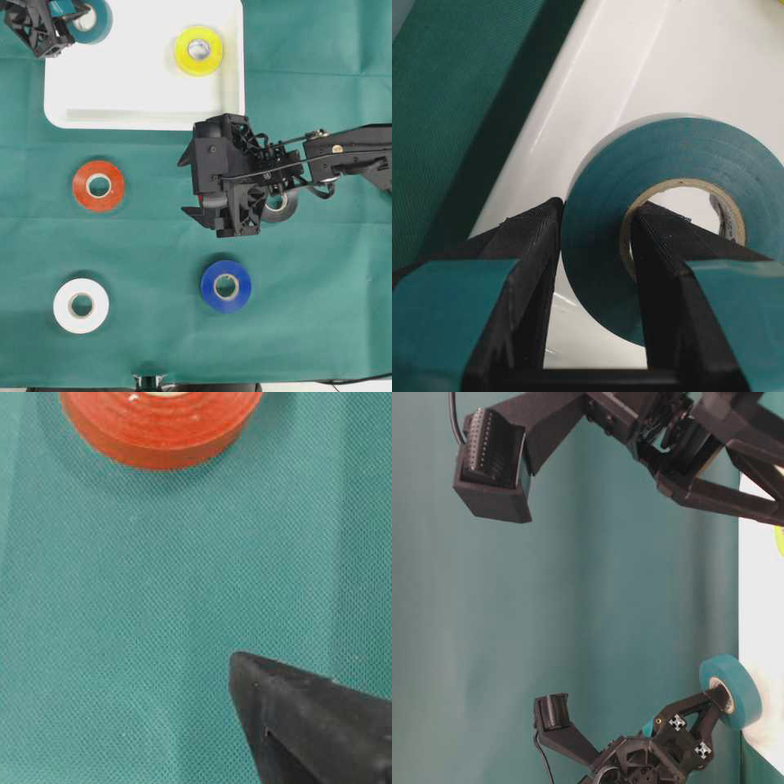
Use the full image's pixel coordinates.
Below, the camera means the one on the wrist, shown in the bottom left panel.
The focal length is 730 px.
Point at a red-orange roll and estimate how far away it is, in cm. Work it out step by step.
Location: (162, 407)
Edge pixels: (69, 419), (246, 419)
Size in the image = 246 - 69 = 177 px
Physical size ≈ 6.1 cm
Distance from the camera = focal length × physical size / size in the image = 730 × 6.1 / 177 = 25.2 cm
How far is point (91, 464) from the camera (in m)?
0.259
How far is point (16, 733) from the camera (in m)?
0.245
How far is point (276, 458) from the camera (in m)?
0.261
